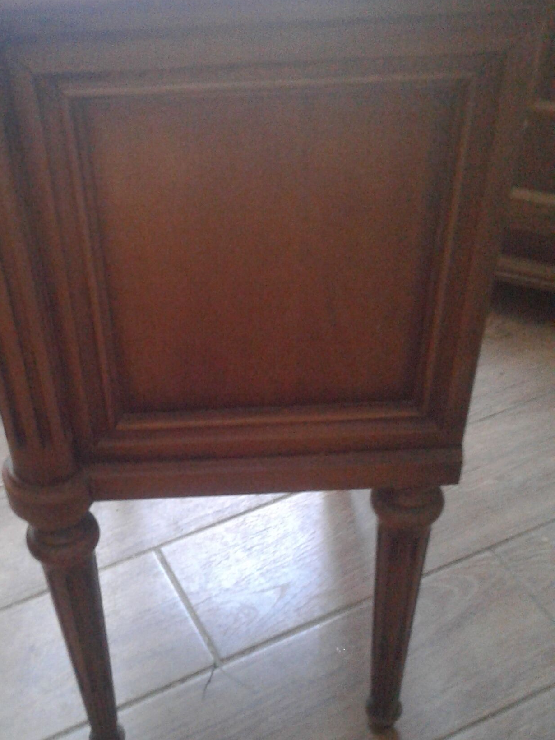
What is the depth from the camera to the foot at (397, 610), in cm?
72.7
